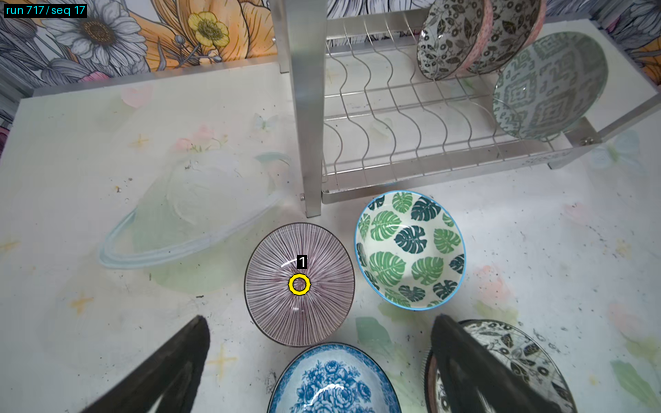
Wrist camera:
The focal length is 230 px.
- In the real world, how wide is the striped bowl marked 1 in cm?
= 11.4
